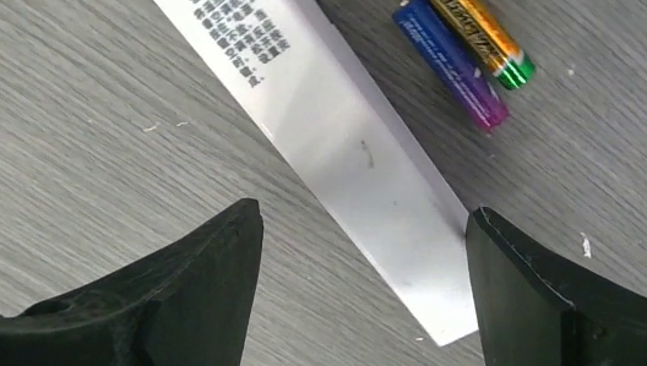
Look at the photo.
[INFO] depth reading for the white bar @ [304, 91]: 134 mm
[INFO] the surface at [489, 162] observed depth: 163 mm
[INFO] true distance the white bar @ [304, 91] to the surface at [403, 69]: 36 mm
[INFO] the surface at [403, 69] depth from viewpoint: 154 mm
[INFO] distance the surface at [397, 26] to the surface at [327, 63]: 31 mm
